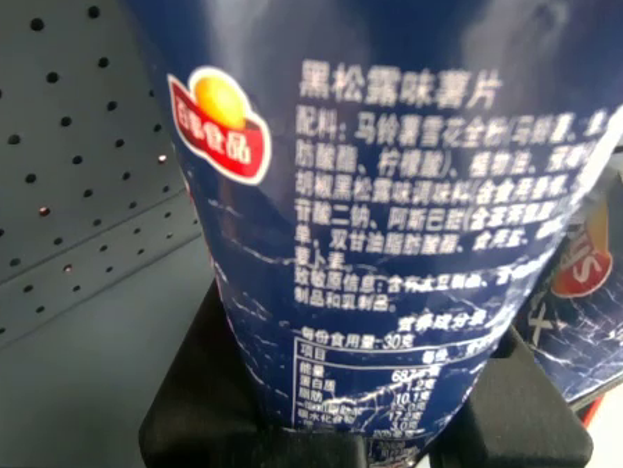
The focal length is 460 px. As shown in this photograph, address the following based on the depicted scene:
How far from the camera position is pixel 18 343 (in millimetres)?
288

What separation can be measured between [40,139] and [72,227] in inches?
2.50

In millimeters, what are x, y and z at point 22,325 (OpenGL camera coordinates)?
(-183, -58, -285)

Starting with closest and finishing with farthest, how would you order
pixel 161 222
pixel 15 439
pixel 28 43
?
pixel 28 43, pixel 15 439, pixel 161 222

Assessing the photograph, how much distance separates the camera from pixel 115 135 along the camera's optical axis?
9.84 inches

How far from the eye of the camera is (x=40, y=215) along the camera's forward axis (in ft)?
0.813

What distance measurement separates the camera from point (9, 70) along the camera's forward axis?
19.1 cm

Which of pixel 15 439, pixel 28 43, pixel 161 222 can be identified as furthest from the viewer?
pixel 161 222

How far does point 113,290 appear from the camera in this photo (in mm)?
323

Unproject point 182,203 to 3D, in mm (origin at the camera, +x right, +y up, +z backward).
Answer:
(-91, 22, -326)

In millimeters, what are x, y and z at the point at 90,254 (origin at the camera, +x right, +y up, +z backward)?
(-141, -13, -292)

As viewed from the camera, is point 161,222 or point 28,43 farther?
point 161,222

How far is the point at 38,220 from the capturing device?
9.75 inches

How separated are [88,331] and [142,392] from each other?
58 millimetres

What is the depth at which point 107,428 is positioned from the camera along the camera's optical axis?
0.266 meters

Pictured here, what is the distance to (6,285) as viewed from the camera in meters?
0.258

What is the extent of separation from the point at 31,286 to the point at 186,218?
0.364 feet

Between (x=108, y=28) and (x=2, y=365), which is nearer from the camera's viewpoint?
(x=108, y=28)

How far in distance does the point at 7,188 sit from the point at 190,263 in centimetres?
14.7

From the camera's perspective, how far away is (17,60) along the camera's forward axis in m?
0.191

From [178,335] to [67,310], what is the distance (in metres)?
0.077

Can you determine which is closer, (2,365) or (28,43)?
(28,43)

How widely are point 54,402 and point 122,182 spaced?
13.8cm
